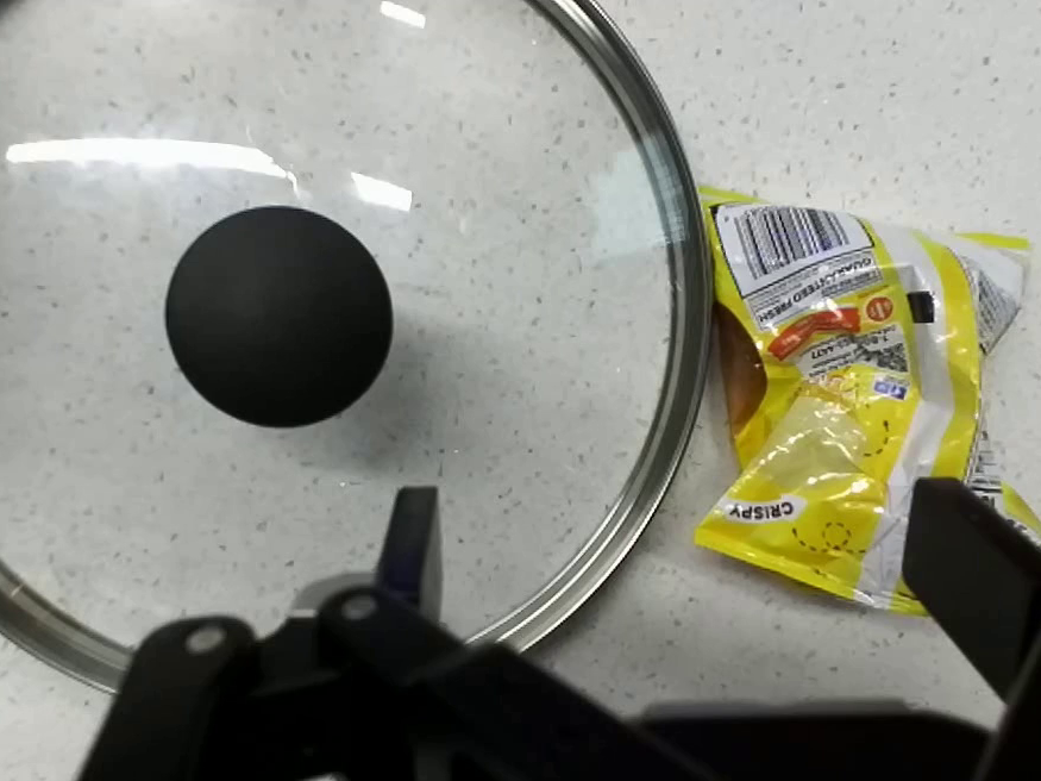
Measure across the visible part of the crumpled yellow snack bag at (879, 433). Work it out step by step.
True size ≈ 12.2 cm
Edge pixels: (877, 607), (883, 222)
Size in the image = √((883 − 877)² + (607 − 222)²) = 385 px
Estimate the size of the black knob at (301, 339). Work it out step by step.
True size ≈ 5.8 cm
Edge pixels: (198, 236), (360, 398)
Size in the image = √((360 − 198)² + (398 − 236)²) = 229 px
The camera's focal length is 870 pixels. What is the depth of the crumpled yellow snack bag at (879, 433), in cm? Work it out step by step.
Depth = focal length × true size ÷ size in the image = 870 × 12.2 ÷ 385 = 27.6 cm
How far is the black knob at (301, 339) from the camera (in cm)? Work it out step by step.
Depth = focal length × true size ÷ size in the image = 870 × 5.8 ÷ 229 = 22.0 cm
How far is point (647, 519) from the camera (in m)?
0.31
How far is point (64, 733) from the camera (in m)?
0.30
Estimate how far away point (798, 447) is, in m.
0.28
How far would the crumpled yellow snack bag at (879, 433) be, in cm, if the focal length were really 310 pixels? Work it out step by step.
Depth = focal length × true size ÷ size in the image = 310 × 12.2 ÷ 385 = 9.8 cm
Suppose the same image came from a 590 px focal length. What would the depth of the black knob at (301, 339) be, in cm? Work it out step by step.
Depth = focal length × true size ÷ size in the image = 590 × 5.8 ÷ 229 = 14.9 cm
